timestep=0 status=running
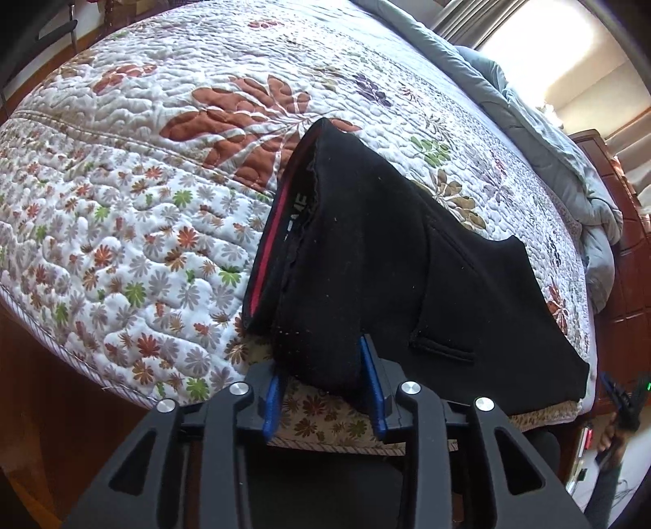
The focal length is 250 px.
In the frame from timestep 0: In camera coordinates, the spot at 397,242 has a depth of 153 mm.
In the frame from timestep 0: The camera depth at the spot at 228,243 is 146 mm.
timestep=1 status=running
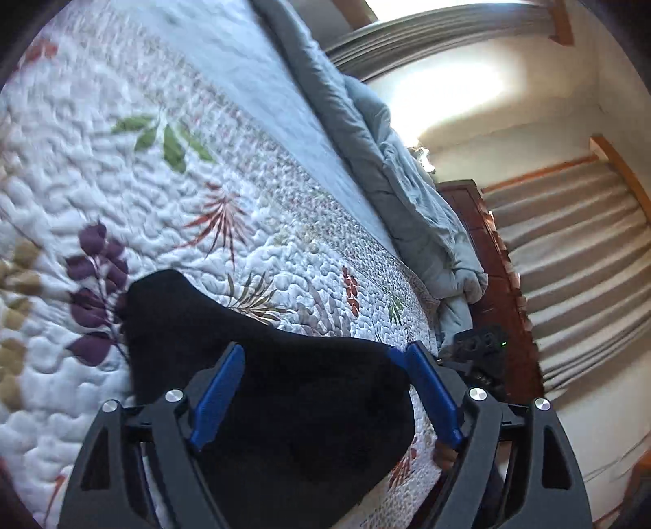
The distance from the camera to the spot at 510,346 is 1103 mm.
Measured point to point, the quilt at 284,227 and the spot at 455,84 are 2055 mm apart.
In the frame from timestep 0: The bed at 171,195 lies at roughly 136 mm from the camera.
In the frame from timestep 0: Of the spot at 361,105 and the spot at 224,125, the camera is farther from the spot at 361,105.
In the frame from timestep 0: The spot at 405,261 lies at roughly 155 mm from the camera.
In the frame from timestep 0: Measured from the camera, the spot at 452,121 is 407 mm away.
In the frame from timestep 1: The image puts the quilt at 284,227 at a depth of 336 mm.
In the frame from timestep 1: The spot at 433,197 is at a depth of 959 mm.
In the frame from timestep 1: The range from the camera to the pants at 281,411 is 173 mm.
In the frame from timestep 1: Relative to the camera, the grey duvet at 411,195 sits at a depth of 848 mm.
